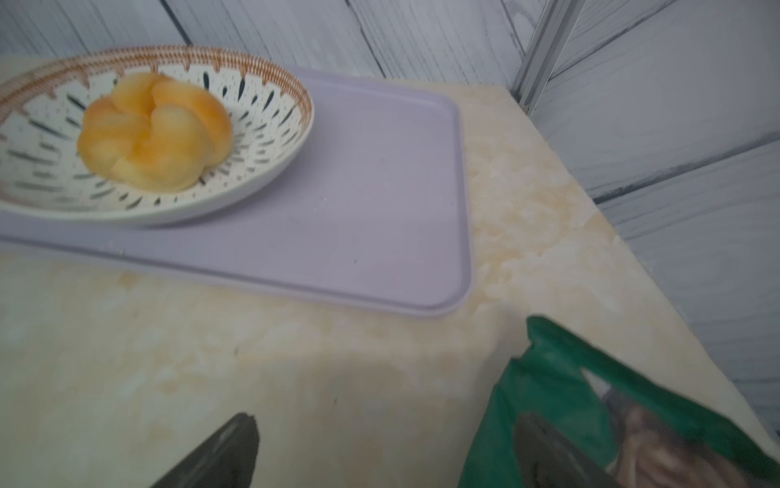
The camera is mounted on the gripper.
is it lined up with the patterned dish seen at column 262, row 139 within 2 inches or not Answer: No.
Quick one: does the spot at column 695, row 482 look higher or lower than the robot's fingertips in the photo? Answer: The spot at column 695, row 482 is lower in the photo.
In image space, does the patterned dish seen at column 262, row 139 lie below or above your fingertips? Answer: In the picture, the patterned dish seen at column 262, row 139 is above the fingertips.
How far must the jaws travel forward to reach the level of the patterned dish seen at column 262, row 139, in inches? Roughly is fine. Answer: 7 inches along the approach axis.
